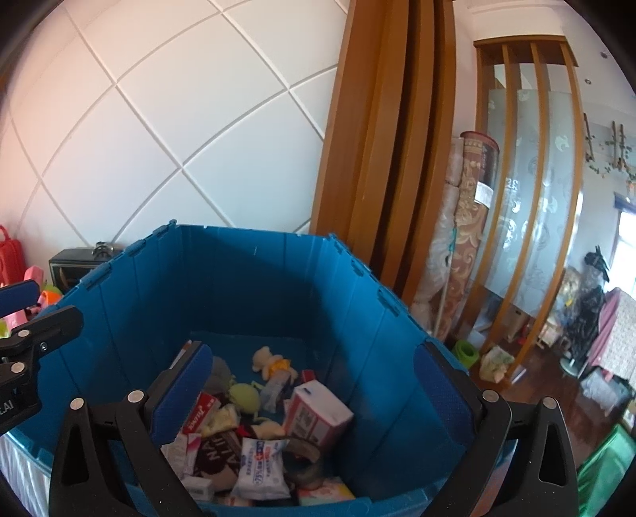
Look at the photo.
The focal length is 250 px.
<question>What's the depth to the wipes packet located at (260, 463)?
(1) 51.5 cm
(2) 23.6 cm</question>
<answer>(2)</answer>
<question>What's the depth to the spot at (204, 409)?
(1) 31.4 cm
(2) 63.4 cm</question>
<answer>(1)</answer>
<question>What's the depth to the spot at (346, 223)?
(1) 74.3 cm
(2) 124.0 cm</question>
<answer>(1)</answer>
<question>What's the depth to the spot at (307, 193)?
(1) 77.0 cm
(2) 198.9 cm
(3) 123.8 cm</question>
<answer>(1)</answer>
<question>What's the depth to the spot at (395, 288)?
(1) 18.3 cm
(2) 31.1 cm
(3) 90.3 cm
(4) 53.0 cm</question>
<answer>(3)</answer>
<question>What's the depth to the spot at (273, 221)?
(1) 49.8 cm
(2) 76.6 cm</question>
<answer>(2)</answer>
